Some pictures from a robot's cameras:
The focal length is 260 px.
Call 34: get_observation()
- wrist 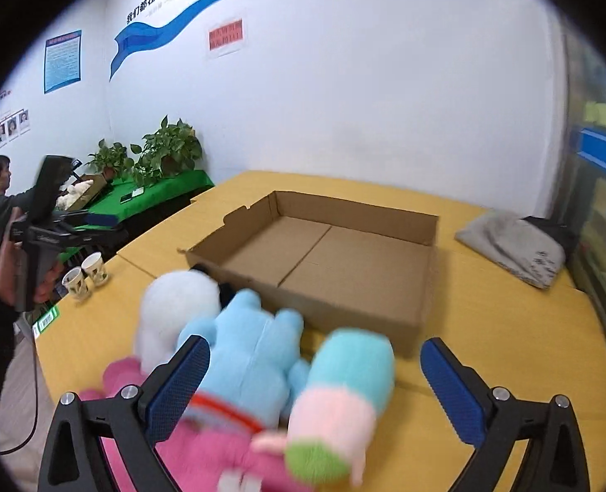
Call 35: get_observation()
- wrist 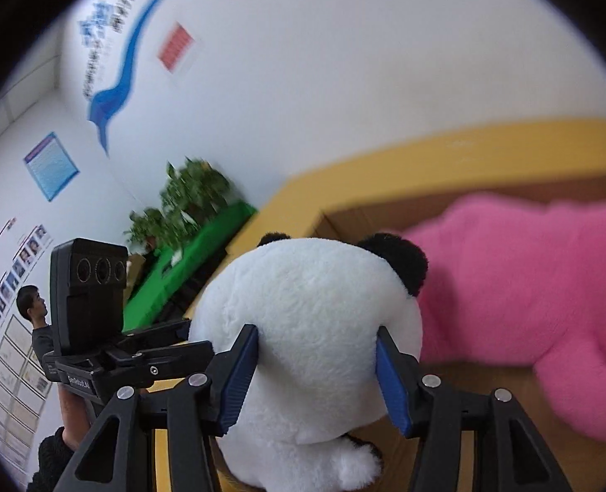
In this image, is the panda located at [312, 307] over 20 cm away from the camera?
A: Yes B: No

B

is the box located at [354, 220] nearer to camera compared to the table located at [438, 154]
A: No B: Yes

B

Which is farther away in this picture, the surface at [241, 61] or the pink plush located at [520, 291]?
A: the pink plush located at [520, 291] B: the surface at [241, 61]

B

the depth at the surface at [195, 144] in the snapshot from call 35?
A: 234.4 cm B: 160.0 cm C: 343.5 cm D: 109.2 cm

D

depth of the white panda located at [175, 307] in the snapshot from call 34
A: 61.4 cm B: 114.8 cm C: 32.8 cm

C

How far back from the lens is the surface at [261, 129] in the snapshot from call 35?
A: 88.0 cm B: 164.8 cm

A

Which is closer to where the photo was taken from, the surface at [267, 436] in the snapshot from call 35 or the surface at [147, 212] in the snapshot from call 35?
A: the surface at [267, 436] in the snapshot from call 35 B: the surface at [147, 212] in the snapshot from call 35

A

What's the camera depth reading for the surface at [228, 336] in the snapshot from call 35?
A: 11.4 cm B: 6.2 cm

A

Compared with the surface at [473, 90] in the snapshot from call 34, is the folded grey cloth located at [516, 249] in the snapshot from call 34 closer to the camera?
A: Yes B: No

A

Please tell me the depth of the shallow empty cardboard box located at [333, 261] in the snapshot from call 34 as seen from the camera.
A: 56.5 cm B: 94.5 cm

A

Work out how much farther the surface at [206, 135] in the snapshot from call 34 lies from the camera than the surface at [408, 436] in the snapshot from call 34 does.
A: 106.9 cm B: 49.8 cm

A

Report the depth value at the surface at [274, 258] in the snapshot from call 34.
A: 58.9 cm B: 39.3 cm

A

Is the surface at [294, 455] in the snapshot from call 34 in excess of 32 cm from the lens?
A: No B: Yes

A

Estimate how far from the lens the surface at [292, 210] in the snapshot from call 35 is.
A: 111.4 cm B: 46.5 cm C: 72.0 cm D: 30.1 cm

C

